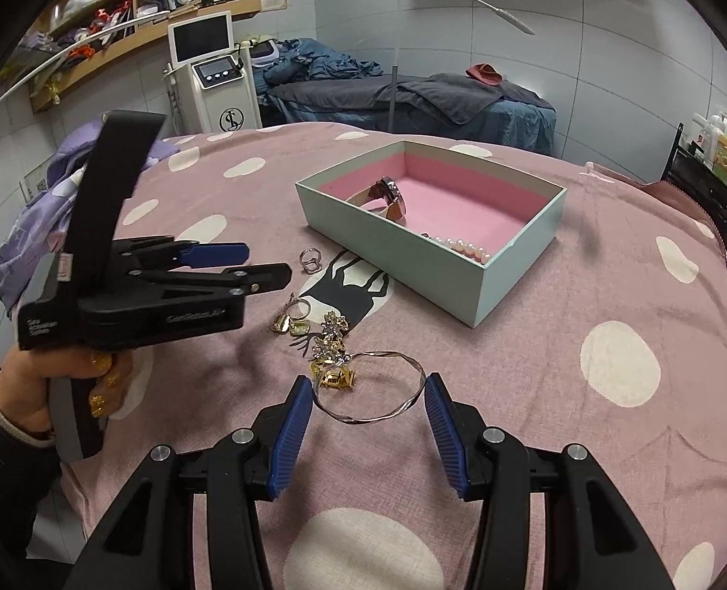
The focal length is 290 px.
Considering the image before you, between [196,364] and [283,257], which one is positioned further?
[283,257]

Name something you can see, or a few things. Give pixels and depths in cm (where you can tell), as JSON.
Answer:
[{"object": "silver bangle", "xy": [375, 388]}, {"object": "desk", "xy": [609, 280], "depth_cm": 17.6}]

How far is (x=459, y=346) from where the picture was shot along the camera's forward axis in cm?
16.6

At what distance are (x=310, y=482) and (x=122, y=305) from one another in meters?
0.115

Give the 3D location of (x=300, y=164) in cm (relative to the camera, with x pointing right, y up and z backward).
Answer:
(-9.4, 19.4, -39.5)

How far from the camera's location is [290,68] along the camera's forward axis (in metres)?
1.396

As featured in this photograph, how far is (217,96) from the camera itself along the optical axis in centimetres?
105.2

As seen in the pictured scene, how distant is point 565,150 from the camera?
3.214 feet

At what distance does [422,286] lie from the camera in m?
0.193

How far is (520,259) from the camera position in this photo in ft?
0.572

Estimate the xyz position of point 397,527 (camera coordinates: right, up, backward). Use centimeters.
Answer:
(1.4, -9.7, -9.4)

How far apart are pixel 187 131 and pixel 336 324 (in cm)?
163.0

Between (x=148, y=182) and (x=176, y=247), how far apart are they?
45.2cm

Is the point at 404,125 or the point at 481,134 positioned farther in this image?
the point at 404,125

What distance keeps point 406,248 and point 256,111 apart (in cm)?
155.4

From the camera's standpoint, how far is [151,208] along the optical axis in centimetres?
36.3

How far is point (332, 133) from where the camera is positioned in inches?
19.21
